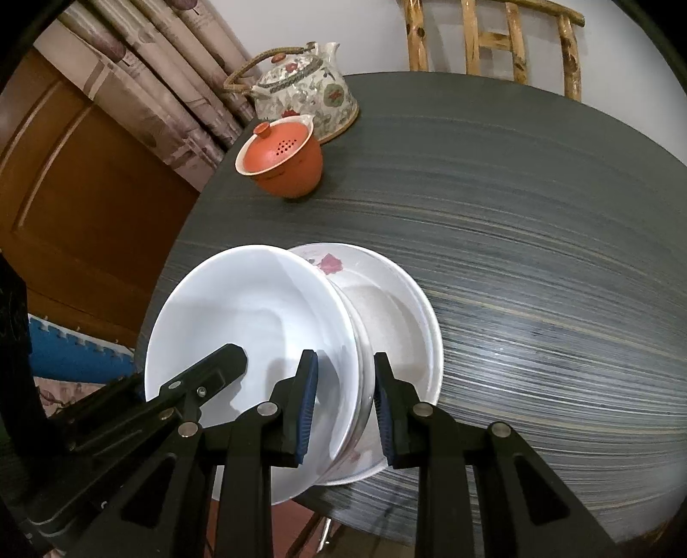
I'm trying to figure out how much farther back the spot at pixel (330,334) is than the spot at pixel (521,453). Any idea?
2.4 inches

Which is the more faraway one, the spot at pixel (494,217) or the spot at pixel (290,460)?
The spot at pixel (494,217)

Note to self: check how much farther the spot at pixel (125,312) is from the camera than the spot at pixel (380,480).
20.8 inches

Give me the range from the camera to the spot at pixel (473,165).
9.1 inches

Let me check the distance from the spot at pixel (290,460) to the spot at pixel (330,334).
2.3 inches

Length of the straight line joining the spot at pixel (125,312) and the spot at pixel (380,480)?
37.5 inches

